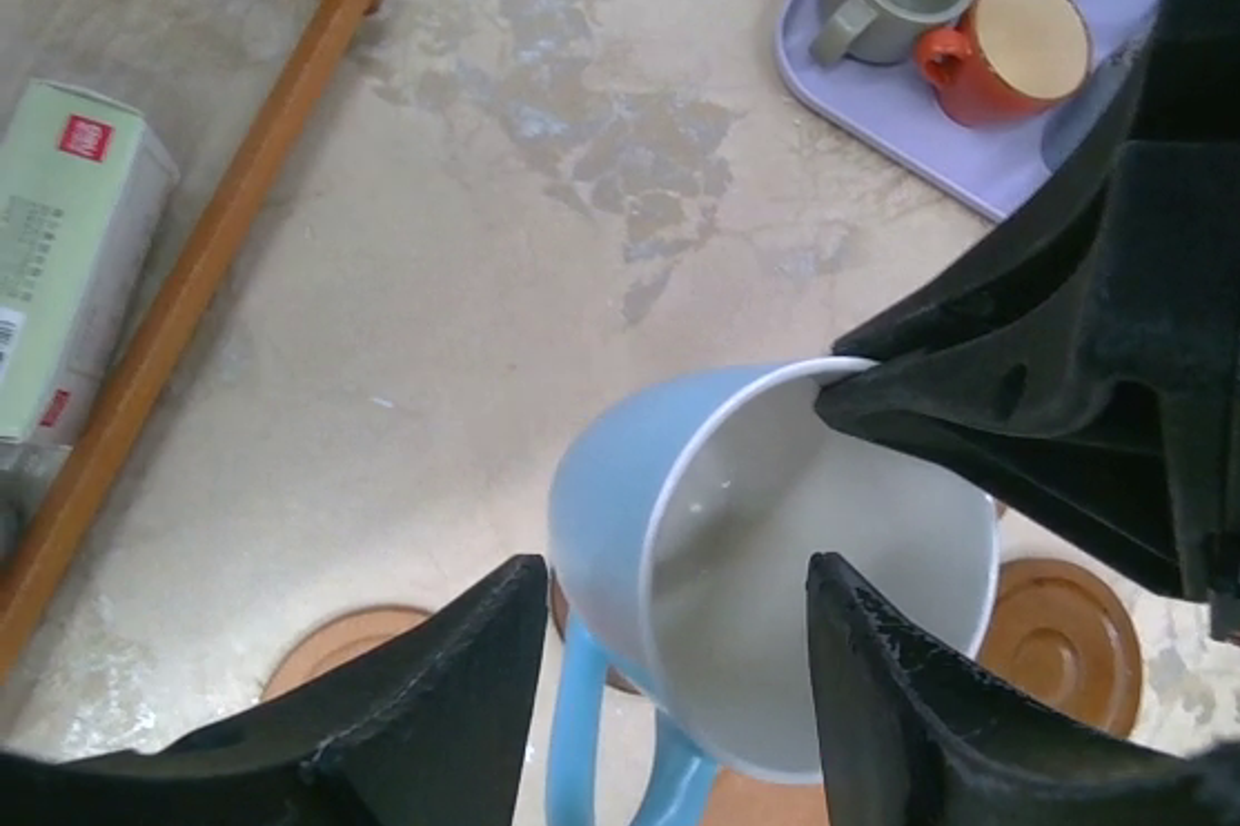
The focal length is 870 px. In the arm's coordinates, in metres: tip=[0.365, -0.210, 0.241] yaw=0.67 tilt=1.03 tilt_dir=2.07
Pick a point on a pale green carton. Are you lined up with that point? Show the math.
Pale green carton: at (67, 241)
Where the gripper would land, going straight down: (669, 571)
Gap right in the picture ≈ -0.161 m
Gap up in the picture ≈ 0.102 m
Picture right, in the arm's axes = (cos(yaw), sin(yaw)) = (cos(0.67), sin(0.67)) = (0.784, 0.621)
Picture up, in the arm's axes = (-sin(yaw), cos(yaw)) = (-0.621, 0.784)
Move = gap right * picture right + gap up * picture up = -0.161 * (0.784, 0.621) + 0.102 * (-0.621, 0.784) = (-0.190, -0.020) m
Target = tip + move = (0.365, -0.210) + (-0.190, -0.020) = (0.175, -0.230) m
Distance to move = sqrt((-0.190)^2 + (-0.020)^2) = 0.191 m
Lined up (within 0.02 m)? 0.191 >= 0.02, so no
